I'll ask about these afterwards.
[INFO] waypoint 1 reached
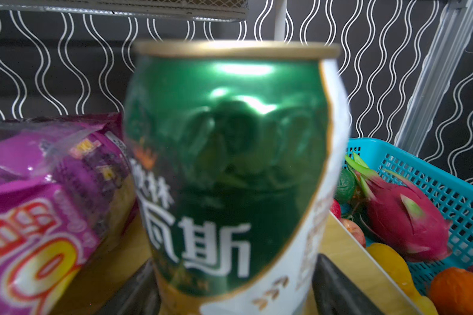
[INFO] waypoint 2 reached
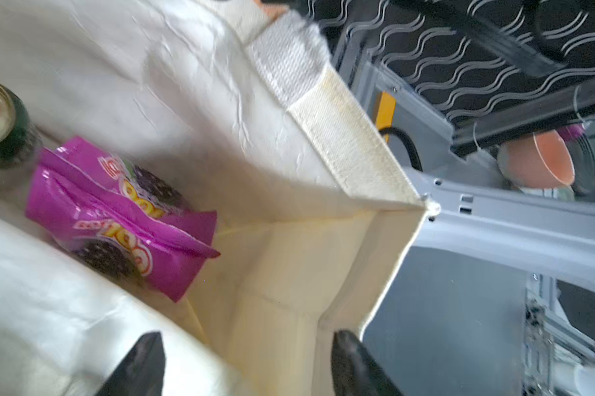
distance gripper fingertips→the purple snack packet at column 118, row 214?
I'd put it at 16.3 centimeters.
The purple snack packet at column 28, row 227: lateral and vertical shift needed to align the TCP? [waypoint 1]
Approximately 5.9 centimeters left and 4.4 centimeters up.
